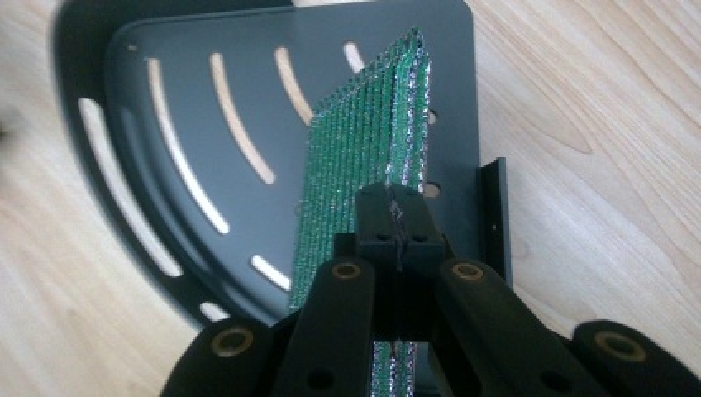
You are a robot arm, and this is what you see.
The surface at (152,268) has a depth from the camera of 181 mm.
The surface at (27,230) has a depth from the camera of 226 mm.
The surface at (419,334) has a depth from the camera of 81 mm.
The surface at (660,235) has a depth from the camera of 190 mm.
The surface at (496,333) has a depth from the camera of 56 mm.
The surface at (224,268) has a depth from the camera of 211 mm.
